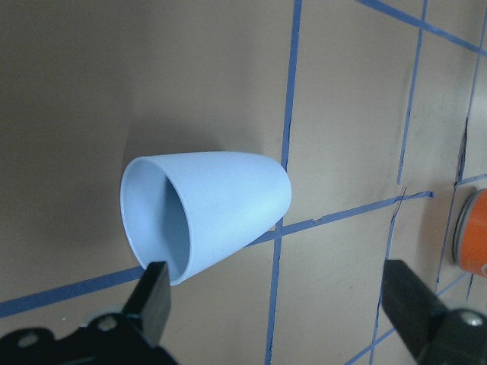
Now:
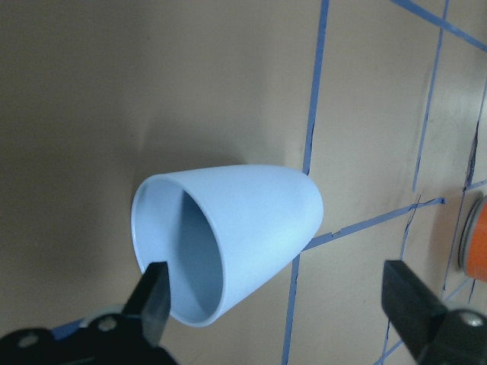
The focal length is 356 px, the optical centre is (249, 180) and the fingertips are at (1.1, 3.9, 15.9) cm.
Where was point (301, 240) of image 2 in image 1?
[268, 222]
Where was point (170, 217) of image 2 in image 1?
[155, 195]
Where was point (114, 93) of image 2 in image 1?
[109, 84]
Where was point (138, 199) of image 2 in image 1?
[125, 179]
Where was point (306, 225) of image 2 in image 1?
[274, 209]
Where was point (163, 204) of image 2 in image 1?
[148, 184]
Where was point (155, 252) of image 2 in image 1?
[142, 227]
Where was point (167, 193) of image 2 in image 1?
[151, 174]
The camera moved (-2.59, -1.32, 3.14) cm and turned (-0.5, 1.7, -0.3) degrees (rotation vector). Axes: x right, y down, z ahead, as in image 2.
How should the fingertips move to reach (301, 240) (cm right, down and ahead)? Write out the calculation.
Match in image 1: (268, 222)
Lens distortion: small
With the camera's turn undone = (268, 222) rotated by (0.5, -1.7, 0.3) degrees = (257, 219)
Parallax in x = 257 - 301 = -44 px
Pixels from centre = 257 - 249 = 8 px
Depth = (focal length × move right - pixels from centre × move ahead) / parallax = (356 × (-2.59) - 8 × 3.14) / (-44) = (-922.04 - 25.12) / (-44) = -947.16 / (-44) = 21.5 cm
Right of the camera = (x - centre x) × depth / focal length = (301 - 249) × 21.5 / 356 = 3.1 cm
Down from the camera = (y - centre y) × depth / focal length = (240 - 180) × 21.5 / 356 = 3.6 cm
From the fingertips = (right, down, depth) - fingertips = (3.1, 3.6, 21.5) - (1.1, 3.9, 15.9) = (2.0, -0.3, 5.6) cm
Would the fingertips close on that exact spot? no
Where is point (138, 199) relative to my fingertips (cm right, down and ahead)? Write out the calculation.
Match in image 1: (125, 179)
Lens distortion: small
With the camera's turn undone = (125, 179) rotated by (0.5, -1.7, 0.3) degrees = (113, 175)
Parallax in x = 113 - 138 = -25 px
Pixels from centre = 113 - 249 = -136 px
Depth = (focal length × move right - pixels from centre × move ahead) / parallax = (356 × (-2.59) - (-136) × 3.14) / (-25) = (-922.04 - (-427.04)) / (-25) = -495 / (-25) = 19.8 cm
Right of the camera = (x - centre x) × depth / focal length = (138 - 249) × 19.8 / 356 = -6.2 cm
Down from the camera = (y - centre y) × depth / focal length = (199 - 180) × 19.8 / 356 = 1.1 cm
From the fingertips = (right, down, depth) - fingertips = (-6.2, 1.1, 19.8) - (1.1, 3.9, 15.9) = (-7.3, -2.8, 3.9) cm
Would the fingertips close on that exact spot? no
